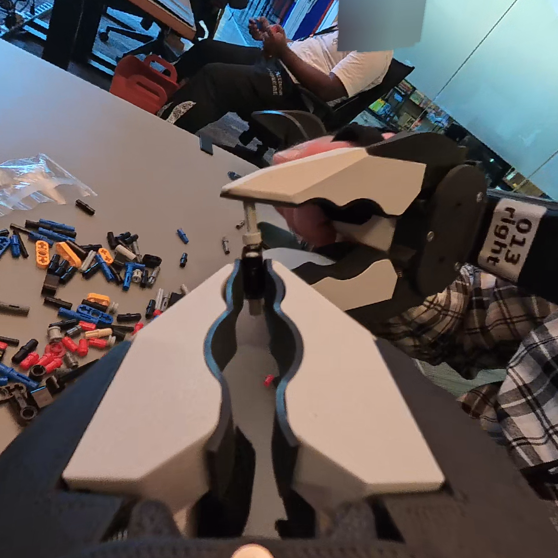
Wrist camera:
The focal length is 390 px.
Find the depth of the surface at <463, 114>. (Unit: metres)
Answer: 2.80 m
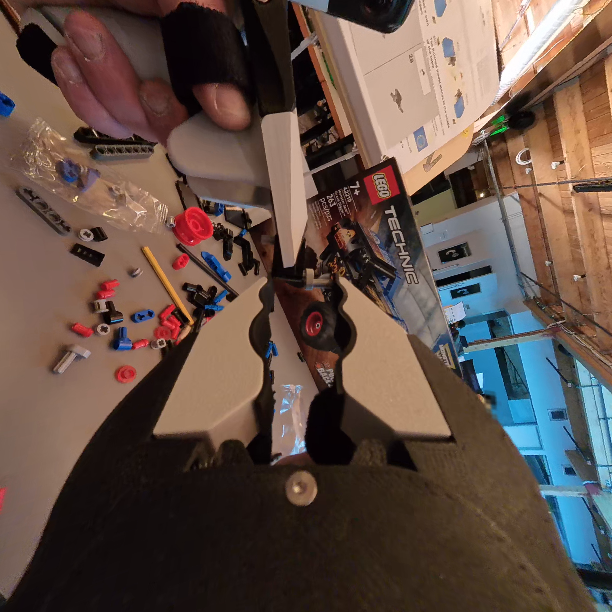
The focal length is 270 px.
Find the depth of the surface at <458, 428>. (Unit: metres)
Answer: 0.06 m
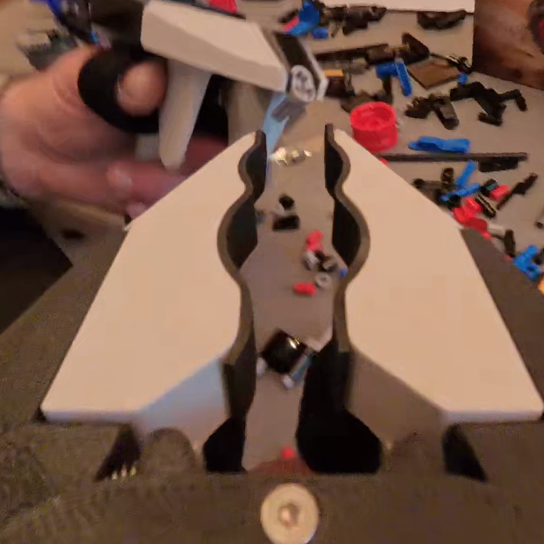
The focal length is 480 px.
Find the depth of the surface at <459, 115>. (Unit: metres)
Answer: 0.32 m
